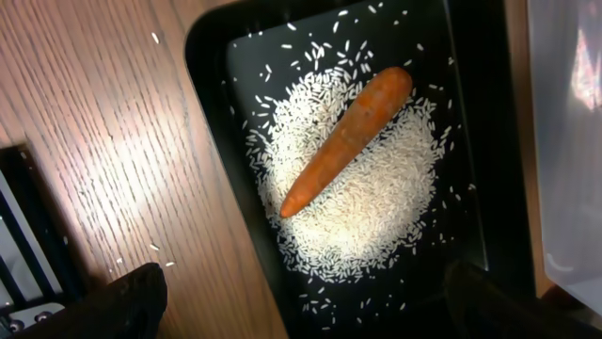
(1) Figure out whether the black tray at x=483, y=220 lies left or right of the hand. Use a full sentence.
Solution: From the hand's current position, the black tray at x=483, y=220 is to the right.
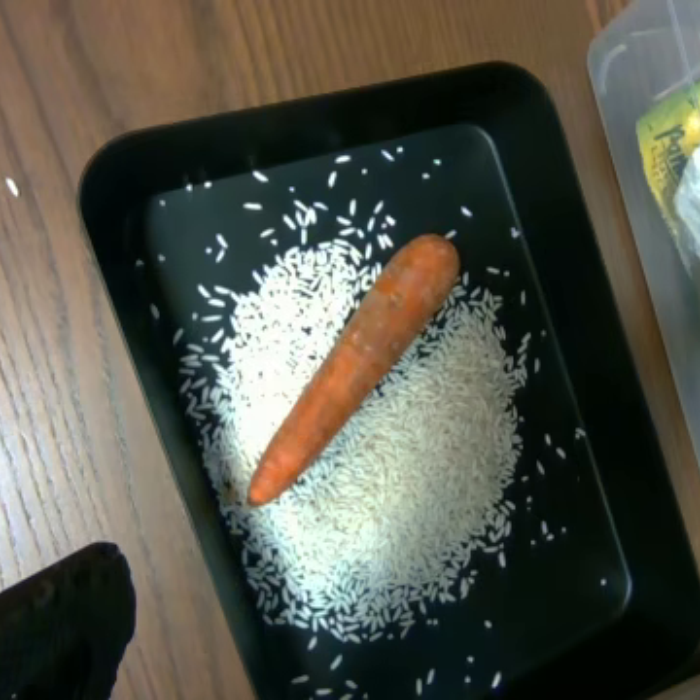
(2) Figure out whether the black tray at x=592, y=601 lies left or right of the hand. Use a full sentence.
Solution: From the hand's current position, the black tray at x=592, y=601 is to the right.
